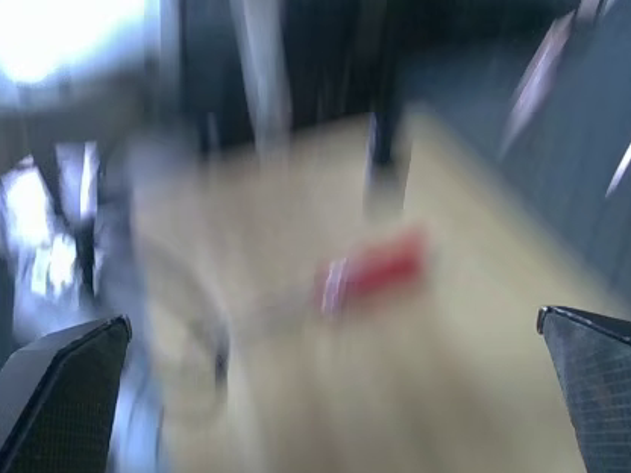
Input: Find the red-handled screwdriver. Give the pixel, then the depth in centimeters.
Output: (369, 270), 42.7 centimetres
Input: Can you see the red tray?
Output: No.
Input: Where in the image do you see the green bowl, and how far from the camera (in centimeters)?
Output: No green bowl in view.
